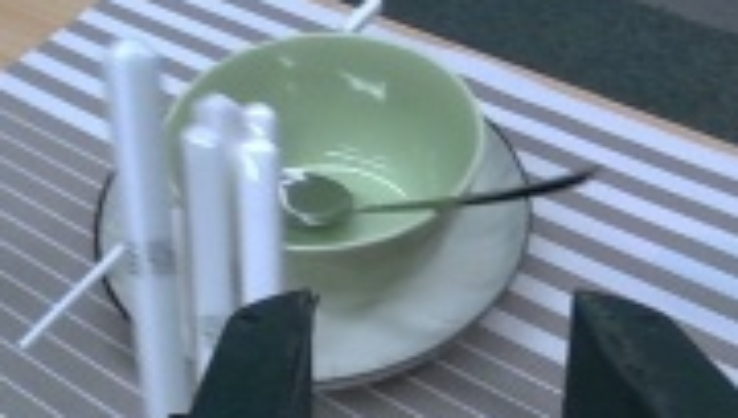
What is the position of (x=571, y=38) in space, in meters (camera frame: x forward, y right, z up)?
(1.452, 0.322, 0.266)

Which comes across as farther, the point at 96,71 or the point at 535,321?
the point at 96,71

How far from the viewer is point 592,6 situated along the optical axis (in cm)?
151.1

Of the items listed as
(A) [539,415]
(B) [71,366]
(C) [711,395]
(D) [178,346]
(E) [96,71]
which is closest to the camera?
(C) [711,395]

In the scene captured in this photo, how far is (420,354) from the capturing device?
12.69 inches

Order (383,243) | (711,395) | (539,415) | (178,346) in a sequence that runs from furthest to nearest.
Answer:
(539,415) → (383,243) → (178,346) → (711,395)

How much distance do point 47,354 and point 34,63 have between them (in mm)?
202

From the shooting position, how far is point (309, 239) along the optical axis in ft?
1.184

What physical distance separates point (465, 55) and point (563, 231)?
5.28 inches

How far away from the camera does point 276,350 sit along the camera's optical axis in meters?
0.088

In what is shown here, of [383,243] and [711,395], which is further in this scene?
[383,243]

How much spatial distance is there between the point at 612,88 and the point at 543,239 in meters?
1.033

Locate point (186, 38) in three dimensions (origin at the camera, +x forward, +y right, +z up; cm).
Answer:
(50.8, -10.1, 9.3)

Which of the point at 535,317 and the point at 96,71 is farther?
the point at 96,71

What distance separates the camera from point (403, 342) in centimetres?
34.6

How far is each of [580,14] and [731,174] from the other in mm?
1133

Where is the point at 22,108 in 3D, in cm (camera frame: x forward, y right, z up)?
(47.4, -18.2, 5.2)

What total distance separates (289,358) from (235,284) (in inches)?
2.64

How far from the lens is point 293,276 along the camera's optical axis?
314mm

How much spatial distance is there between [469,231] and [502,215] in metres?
0.015

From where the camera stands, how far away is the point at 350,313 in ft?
1.163

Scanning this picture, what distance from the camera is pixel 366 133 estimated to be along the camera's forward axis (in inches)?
15.46

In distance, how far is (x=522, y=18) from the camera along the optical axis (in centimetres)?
149.9
